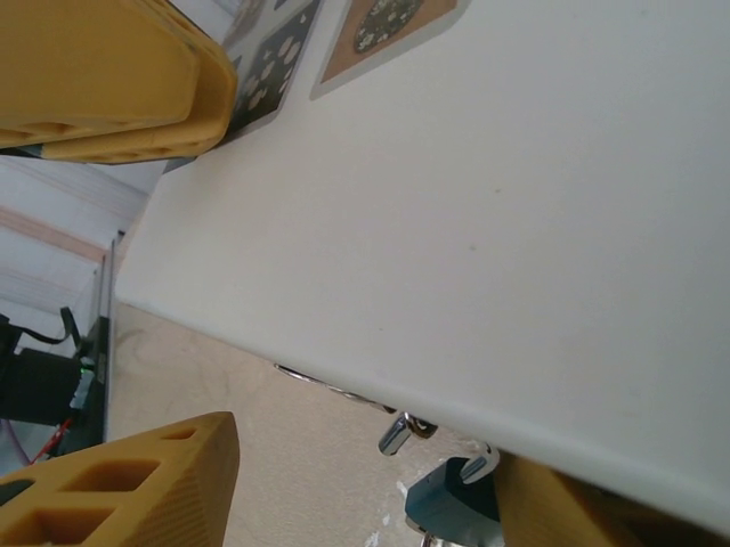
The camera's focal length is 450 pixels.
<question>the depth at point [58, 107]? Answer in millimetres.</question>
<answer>83 millimetres</answer>
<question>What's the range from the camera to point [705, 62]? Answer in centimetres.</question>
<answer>3.3 centimetres</answer>
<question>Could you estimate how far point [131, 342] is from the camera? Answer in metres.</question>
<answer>0.407 metres</answer>
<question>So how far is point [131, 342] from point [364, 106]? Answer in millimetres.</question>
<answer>408 millimetres</answer>
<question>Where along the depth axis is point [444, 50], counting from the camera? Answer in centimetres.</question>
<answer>5.9 centimetres</answer>
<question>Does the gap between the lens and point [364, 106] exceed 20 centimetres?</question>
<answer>No</answer>
